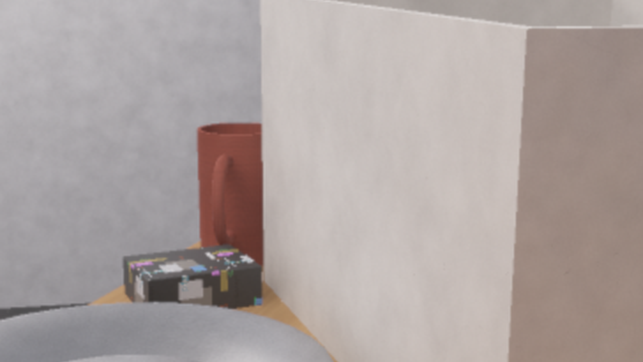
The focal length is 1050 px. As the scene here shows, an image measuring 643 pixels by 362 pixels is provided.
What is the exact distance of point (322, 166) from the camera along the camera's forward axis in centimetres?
66.1

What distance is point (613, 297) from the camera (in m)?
0.443

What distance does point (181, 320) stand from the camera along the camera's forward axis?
26.96 inches

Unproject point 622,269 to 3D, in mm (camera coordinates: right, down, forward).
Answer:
(128, 38, 441)

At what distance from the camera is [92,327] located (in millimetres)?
677

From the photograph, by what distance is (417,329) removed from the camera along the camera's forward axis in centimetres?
52.6

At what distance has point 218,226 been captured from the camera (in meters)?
0.814

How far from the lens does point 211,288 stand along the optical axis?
2.440 feet

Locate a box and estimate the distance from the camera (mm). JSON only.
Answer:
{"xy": [195, 278], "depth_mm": 737}

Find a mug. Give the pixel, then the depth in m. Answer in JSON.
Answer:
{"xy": [232, 186], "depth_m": 0.842}

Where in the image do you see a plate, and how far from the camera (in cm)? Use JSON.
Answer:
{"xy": [96, 354], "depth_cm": 65.4}

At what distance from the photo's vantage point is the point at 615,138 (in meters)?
0.427

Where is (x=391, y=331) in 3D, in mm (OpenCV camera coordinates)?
(38, 81, 562)
